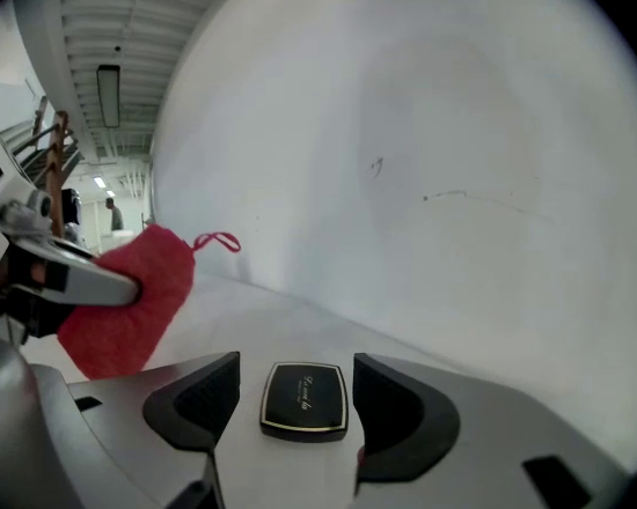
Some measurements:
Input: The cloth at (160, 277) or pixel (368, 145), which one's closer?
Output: The cloth at (160, 277).
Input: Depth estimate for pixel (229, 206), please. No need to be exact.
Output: ~42 centimeters.
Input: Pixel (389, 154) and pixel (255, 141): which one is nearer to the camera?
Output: Pixel (389, 154).
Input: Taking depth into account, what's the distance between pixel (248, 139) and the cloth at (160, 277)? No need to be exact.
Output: ~35 centimeters.
